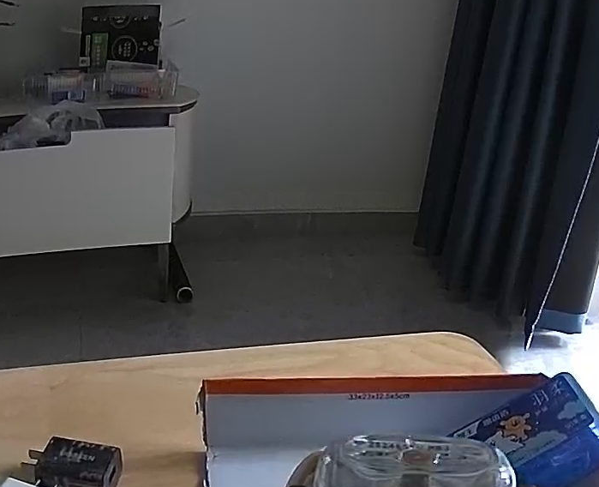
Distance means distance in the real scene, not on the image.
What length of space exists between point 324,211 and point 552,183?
2.319 feet

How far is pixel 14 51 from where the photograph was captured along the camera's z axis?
1.42m

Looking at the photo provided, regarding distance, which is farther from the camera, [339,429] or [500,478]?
[339,429]

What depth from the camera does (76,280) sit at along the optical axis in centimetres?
147.7

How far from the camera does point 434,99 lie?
5.798ft

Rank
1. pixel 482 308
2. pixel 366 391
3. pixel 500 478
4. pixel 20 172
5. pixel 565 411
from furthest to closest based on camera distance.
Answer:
1. pixel 482 308
2. pixel 20 172
3. pixel 366 391
4. pixel 565 411
5. pixel 500 478

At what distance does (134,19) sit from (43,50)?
242 millimetres

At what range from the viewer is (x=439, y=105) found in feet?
5.53

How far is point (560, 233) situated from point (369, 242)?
0.68 metres

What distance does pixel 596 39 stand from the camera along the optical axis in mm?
1140

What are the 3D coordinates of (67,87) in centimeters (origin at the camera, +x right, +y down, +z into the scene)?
(-49.1, -33.6, 125.9)

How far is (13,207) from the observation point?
1121mm

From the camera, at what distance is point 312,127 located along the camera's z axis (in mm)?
1726

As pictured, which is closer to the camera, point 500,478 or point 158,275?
point 500,478

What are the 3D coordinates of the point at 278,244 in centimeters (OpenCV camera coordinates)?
(-5.7, 0.3, 175.9)

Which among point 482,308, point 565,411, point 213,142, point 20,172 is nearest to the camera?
point 565,411

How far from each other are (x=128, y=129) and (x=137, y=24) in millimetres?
423

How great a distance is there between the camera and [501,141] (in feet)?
4.58

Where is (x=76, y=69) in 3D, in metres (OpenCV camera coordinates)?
(-0.509, -0.404, 1.354)

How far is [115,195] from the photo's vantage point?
117.8cm

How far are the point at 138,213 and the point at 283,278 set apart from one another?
47.4 centimetres

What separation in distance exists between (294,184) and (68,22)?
0.77m

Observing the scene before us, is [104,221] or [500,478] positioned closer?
[500,478]
